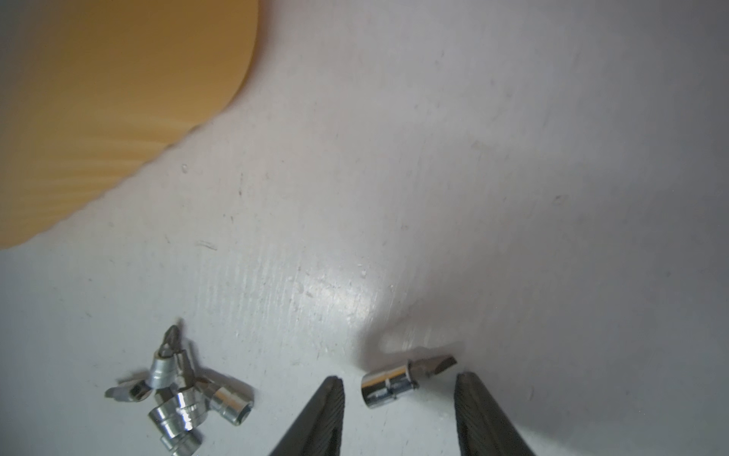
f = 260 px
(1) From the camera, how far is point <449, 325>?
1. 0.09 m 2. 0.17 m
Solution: 1.
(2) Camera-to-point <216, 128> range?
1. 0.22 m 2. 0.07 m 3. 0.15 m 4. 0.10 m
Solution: 4.
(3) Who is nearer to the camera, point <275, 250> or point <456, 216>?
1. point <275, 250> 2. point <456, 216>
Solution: 2.
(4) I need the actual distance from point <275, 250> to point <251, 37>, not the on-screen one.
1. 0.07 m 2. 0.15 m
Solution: 1.
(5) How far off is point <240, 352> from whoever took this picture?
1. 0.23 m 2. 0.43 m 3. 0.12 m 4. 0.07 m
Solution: 3.
